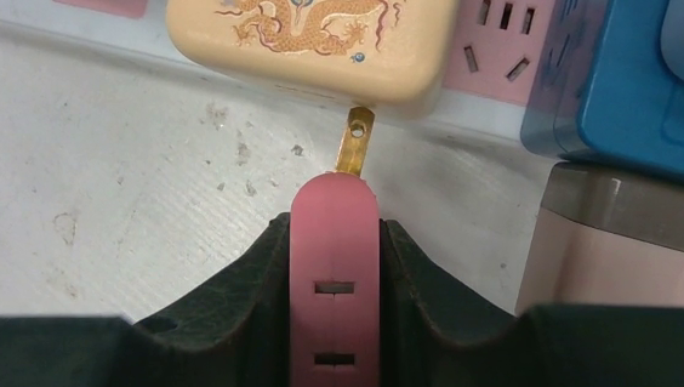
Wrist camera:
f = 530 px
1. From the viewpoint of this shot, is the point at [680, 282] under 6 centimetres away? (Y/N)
N
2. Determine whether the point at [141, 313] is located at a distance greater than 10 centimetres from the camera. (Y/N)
Y
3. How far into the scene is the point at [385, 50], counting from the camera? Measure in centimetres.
Estimated at 9.5 centimetres.
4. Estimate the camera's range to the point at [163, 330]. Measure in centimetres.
I'd estimate 7.2 centimetres.
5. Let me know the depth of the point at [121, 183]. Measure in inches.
Roughly 7.9 inches.
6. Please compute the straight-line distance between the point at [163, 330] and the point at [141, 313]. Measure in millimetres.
141 millimetres
